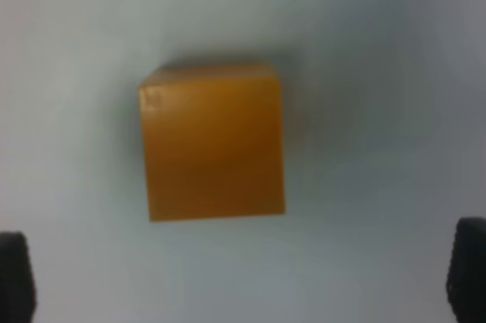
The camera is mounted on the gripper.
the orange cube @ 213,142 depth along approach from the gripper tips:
2.9cm.
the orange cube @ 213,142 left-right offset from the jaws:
Left by 0.3cm.
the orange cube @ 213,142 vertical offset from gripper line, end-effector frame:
Up by 1.4cm.
